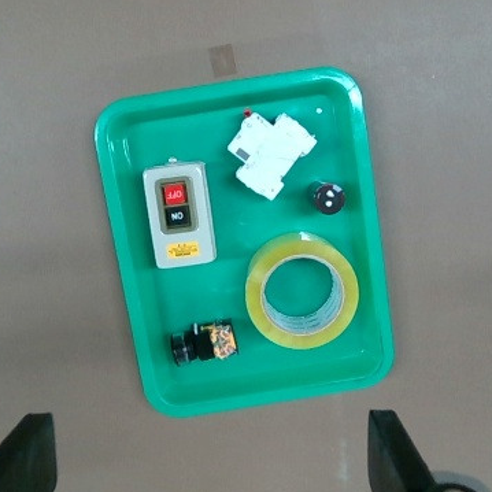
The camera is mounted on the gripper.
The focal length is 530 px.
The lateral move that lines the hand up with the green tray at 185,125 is 0.05 m left.
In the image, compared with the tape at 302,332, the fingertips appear lower.
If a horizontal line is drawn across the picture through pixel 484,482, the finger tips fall above it.
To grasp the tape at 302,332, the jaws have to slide right.
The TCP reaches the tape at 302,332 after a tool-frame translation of 0.06 m right, 0.08 m down and 0.36 m forward.
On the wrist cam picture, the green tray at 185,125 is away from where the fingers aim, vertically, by 0.13 m up.
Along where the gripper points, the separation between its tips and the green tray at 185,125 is 0.39 m.
